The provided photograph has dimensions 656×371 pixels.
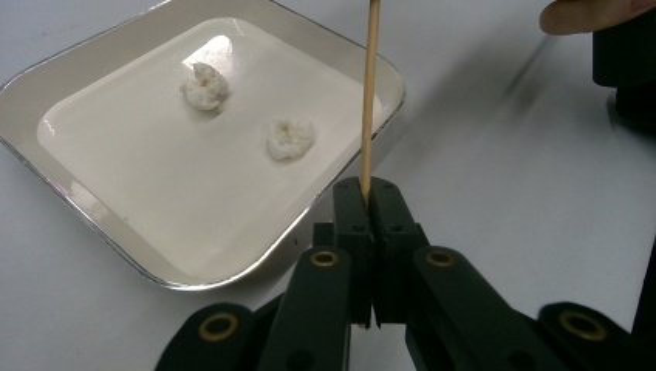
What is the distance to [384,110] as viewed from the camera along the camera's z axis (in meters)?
0.179

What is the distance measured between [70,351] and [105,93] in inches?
4.92

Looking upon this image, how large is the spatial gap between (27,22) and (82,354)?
0.678 ft

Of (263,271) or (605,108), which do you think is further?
(605,108)

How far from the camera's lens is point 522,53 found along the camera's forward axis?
220mm

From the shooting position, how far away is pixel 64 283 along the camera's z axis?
0.125m

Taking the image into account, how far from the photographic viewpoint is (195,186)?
0.149 meters

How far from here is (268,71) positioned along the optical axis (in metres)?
0.191

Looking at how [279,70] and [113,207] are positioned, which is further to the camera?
[279,70]

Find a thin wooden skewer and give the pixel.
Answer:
(370,93)

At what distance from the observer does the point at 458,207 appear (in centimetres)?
15.4

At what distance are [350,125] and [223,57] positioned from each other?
87 millimetres

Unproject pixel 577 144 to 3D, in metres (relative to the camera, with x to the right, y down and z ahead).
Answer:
(0.135, -0.022, 0.180)

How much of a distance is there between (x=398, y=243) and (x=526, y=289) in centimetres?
9.9

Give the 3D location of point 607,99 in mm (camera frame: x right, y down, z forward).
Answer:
(168, -52, 200)

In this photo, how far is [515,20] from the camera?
0.788 ft

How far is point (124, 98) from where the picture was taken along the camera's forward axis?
6.85 inches

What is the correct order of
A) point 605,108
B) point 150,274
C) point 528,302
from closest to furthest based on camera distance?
point 150,274 → point 528,302 → point 605,108
